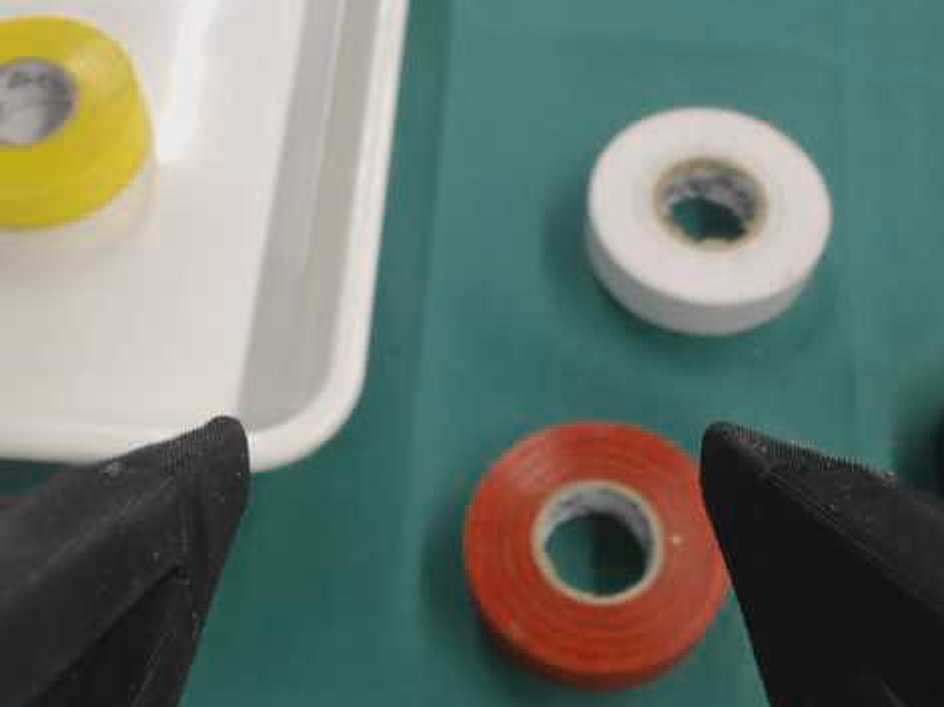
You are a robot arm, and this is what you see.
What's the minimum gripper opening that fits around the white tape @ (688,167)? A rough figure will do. approx. 3 inches
